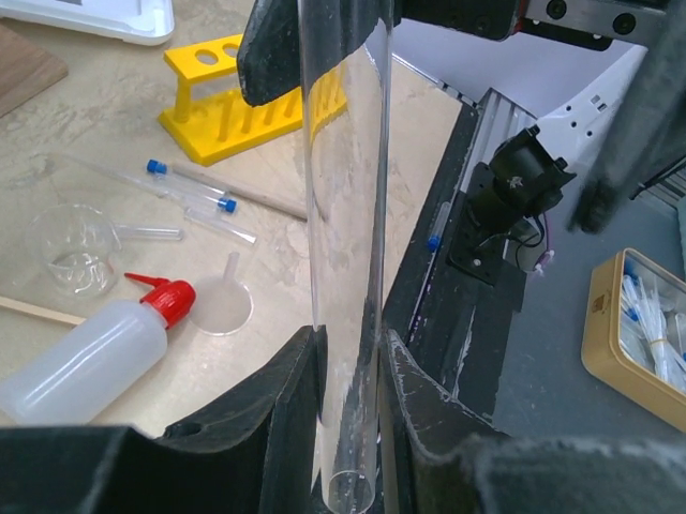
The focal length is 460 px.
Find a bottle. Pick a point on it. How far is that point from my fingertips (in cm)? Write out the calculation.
Where the fingertips would meet: at (349, 335), depth ≈ 14.8 cm
Bottle: at (61, 390), depth ≈ 30.7 cm
Forward = object depth - fingertip depth = 30.7 - 14.8 = 15.9 cm
Right of the fingertips ≈ -20.1 cm
Down from the fingertips ≈ 6.4 cm
Total distance = sqrt(forward^2 + right^2 + down^2) = sqrt(15.9^2 + (-20.1)^2 + 6.4^2) = 26.4 cm
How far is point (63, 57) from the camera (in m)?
0.496
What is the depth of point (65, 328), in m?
0.372
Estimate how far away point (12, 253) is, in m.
0.384
